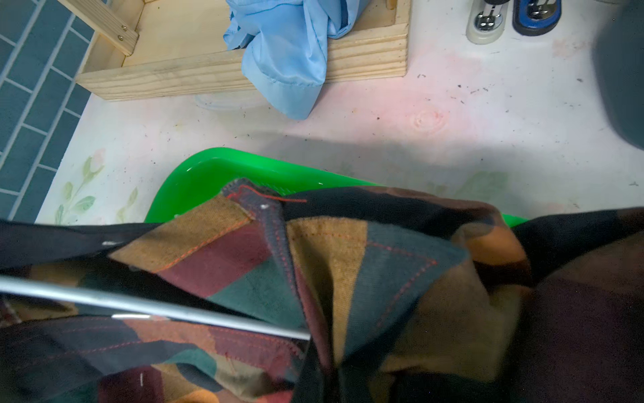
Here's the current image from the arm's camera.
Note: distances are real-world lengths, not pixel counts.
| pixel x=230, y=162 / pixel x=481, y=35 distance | 30.4cm |
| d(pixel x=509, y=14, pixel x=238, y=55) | 32.6cm |
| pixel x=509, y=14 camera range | 25.9cm |
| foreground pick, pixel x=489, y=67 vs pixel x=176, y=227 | pixel x=176, y=227 |
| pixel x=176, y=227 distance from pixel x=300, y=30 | 23.1cm |
